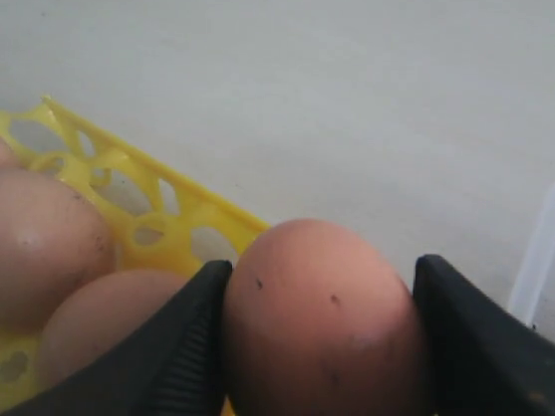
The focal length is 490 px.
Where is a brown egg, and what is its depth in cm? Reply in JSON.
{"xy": [322, 328], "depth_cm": 8.8}
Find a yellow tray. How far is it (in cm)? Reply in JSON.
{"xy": [125, 187], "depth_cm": 20.7}
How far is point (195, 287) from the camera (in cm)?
10.1
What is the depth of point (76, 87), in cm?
26.4
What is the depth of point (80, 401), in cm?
6.5
